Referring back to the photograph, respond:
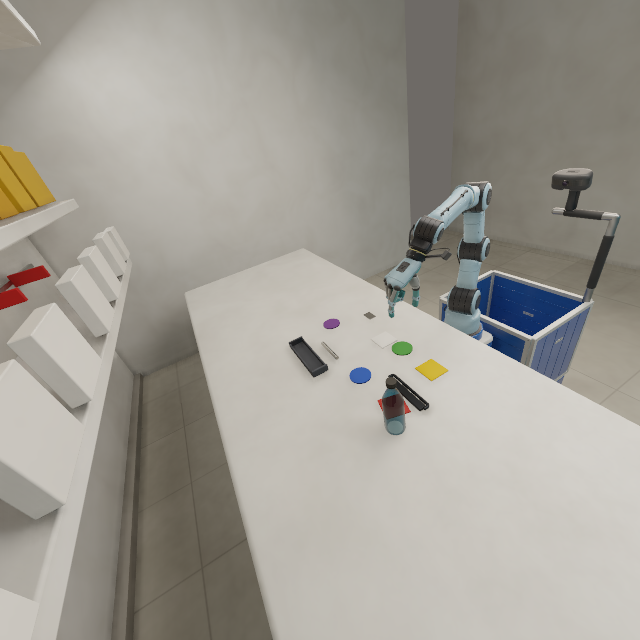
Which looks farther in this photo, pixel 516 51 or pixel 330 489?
pixel 516 51

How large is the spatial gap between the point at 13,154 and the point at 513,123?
4152mm

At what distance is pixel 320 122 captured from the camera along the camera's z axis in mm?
2635

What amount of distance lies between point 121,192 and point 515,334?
2.774m

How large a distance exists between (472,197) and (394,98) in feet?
8.283

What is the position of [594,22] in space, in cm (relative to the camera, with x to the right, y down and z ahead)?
(219.1, -237.5, 231.0)

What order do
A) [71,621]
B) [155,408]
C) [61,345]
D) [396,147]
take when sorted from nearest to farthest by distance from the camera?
[61,345], [71,621], [155,408], [396,147]

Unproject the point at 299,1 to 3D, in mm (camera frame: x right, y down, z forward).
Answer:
(-156, -2431, 2209)

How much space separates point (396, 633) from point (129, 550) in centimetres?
158.4

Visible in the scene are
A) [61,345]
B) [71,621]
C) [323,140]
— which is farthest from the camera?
[323,140]

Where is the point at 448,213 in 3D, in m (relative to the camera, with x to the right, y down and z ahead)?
(0.417, -0.345, 0.938)

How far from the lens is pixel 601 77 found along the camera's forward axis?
239.8cm

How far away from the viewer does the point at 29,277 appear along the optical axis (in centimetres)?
166.3

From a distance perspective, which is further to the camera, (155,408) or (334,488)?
(155,408)

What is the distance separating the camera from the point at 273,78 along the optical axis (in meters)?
2.335

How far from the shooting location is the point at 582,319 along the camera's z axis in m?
1.493

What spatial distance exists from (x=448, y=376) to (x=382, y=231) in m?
2.691

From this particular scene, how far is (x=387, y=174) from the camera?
3170 millimetres

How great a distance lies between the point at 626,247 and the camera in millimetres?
2696

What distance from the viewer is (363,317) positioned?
1.534 m

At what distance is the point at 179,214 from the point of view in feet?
7.963

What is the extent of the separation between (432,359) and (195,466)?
1.685 meters

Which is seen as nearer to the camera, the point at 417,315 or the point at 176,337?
the point at 417,315
